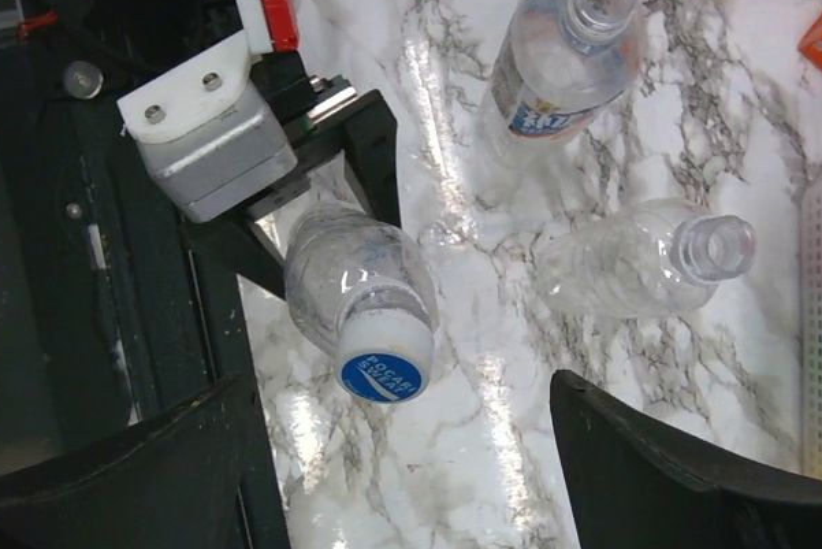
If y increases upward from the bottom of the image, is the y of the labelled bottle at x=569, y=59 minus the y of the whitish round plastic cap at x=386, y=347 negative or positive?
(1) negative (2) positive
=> (2) positive
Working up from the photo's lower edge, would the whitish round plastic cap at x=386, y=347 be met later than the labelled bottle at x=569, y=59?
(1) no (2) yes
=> (1) no
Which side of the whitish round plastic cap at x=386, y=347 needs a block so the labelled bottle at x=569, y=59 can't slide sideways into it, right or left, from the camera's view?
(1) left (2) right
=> (2) right
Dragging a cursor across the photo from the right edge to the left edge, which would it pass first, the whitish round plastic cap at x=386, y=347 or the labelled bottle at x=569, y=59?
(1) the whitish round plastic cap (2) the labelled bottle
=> (2) the labelled bottle
